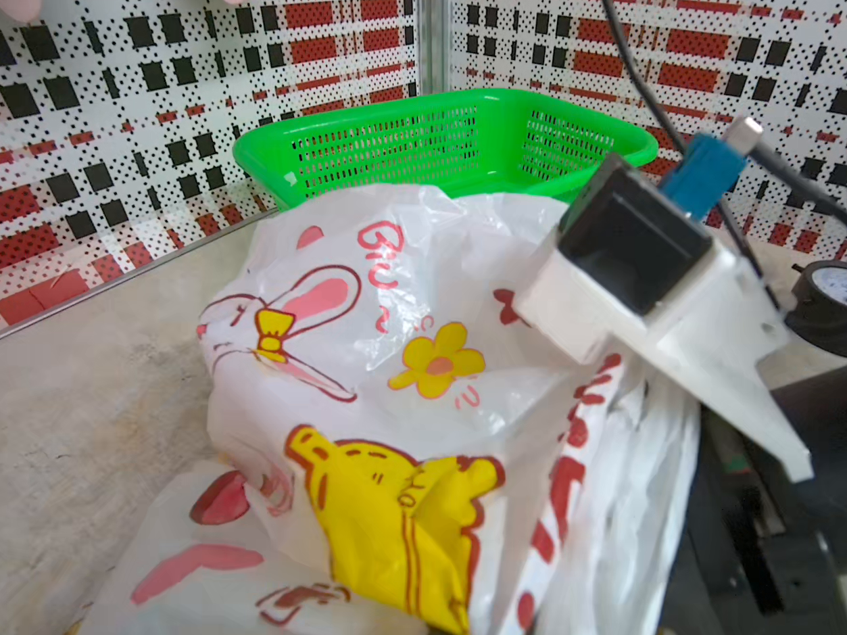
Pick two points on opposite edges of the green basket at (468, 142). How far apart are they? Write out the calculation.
Actual span ≈ 40.4 cm
Edge pixels: (234, 153), (655, 141)
Span in the image = √((655 − 234)² + (153 − 141)²) = 421 px
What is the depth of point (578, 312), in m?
0.12
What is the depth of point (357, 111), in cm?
49.9
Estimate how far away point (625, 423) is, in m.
0.12
